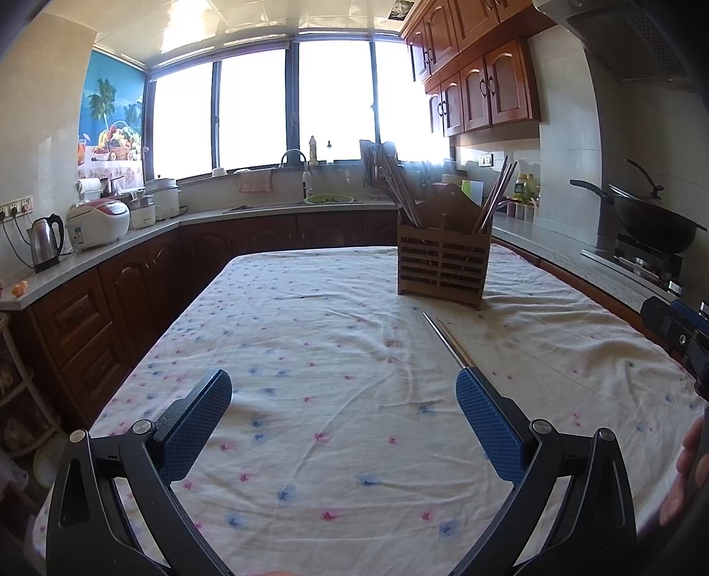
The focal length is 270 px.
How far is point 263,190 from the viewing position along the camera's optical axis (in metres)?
1.834

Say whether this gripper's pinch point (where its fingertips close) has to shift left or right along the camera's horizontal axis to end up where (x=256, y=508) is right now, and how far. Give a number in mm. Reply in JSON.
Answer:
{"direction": "left", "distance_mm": 56}

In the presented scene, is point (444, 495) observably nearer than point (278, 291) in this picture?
Yes

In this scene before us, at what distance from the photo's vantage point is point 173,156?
6.025ft

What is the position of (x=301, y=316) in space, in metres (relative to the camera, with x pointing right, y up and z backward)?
(-0.056, -0.036, -0.386)

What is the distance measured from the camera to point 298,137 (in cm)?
189.2

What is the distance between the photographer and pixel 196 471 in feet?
0.501

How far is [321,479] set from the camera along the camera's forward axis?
0.521 feet

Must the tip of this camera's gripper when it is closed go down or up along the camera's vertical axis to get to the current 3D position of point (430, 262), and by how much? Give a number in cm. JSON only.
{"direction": "up", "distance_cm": 7.8}

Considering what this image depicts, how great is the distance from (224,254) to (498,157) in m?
1.806

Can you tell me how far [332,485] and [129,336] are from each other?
3.893ft

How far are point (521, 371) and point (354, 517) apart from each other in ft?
0.755

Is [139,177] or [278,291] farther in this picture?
[139,177]

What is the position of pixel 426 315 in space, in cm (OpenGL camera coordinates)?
(12.2, -3.4, -37.7)

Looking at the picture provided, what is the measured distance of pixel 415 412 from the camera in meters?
0.216

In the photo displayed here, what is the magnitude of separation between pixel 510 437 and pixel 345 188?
77.49 inches

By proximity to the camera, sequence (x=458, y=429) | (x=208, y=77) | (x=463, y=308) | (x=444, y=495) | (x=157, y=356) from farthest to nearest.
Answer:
(x=208, y=77), (x=463, y=308), (x=157, y=356), (x=458, y=429), (x=444, y=495)

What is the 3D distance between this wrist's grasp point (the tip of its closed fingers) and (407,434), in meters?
0.115

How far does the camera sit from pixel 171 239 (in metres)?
1.299

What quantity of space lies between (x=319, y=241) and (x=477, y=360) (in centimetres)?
128.8

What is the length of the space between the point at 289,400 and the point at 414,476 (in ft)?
0.425

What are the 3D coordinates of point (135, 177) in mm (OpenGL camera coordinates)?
(-1707, 947, -1649)

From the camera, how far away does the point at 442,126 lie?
1548 millimetres

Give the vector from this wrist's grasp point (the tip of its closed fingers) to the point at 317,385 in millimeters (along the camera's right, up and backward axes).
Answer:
(-23, -57, -123)

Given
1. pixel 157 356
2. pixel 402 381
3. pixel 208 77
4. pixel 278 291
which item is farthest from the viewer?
pixel 208 77

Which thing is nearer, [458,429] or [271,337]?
[458,429]

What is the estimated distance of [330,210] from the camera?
142.2cm
